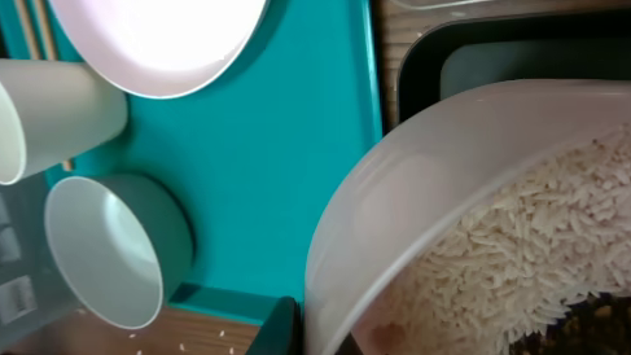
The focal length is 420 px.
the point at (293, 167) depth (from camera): 257 mm.
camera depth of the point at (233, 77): 257 mm.
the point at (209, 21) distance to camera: 247 mm.
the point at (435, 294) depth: 127 mm.
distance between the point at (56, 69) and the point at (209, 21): 106 mm.
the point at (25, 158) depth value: 233 mm.
